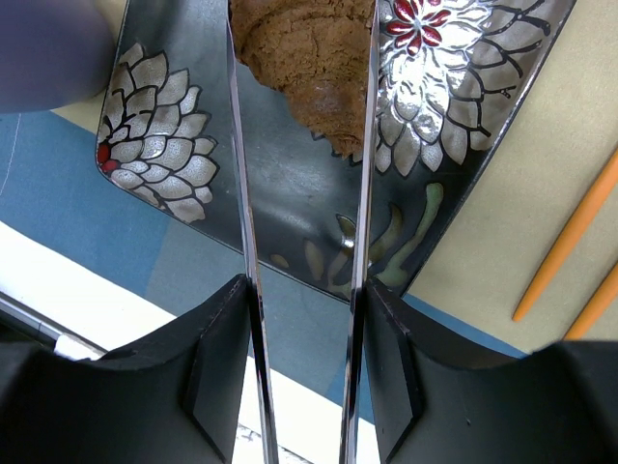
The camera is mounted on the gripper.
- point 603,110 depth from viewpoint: 18 centimeters
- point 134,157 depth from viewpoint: 22 centimeters
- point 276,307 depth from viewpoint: 24 centimeters
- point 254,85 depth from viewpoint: 20 centimeters
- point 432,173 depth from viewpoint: 19 centimeters
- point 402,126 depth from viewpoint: 19 centimeters
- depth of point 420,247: 19 centimeters
